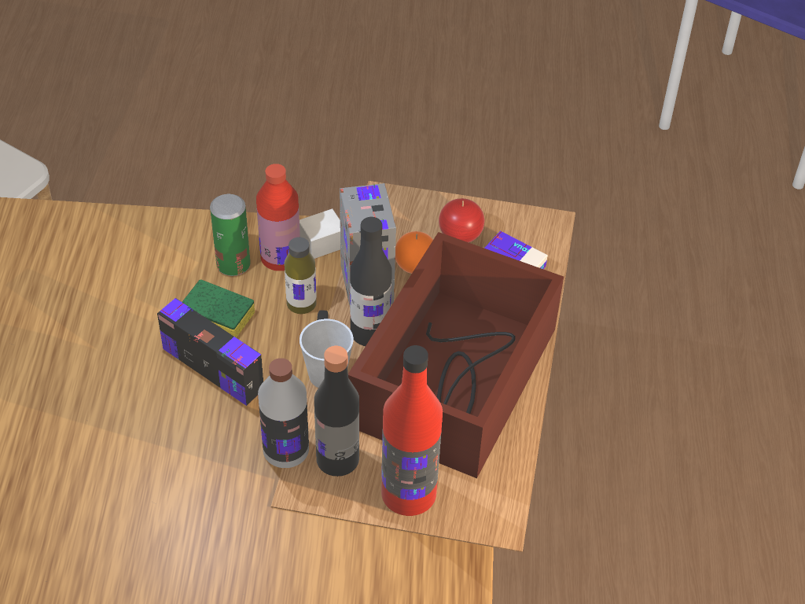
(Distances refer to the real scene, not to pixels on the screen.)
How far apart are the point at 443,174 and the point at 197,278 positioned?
1.46m

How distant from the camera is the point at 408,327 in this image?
2.06 metres

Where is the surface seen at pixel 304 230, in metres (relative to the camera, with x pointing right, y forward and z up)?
(-0.153, 2.186, 0.111)

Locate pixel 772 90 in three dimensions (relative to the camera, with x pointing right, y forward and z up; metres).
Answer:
(1.001, 3.785, 0.571)

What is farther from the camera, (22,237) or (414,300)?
(22,237)

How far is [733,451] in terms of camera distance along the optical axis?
9.850 ft

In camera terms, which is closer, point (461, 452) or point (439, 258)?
point (461, 452)

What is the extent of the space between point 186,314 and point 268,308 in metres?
0.16

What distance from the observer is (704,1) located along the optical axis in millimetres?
4036

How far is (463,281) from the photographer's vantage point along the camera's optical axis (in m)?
2.11

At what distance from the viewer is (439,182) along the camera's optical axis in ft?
11.55

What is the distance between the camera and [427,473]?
6.006 feet

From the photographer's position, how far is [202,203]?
11.326 feet

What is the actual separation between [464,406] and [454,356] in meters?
0.09

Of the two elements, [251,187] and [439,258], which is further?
[251,187]

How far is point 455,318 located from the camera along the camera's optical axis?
212.3cm

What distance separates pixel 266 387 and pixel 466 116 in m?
1.97
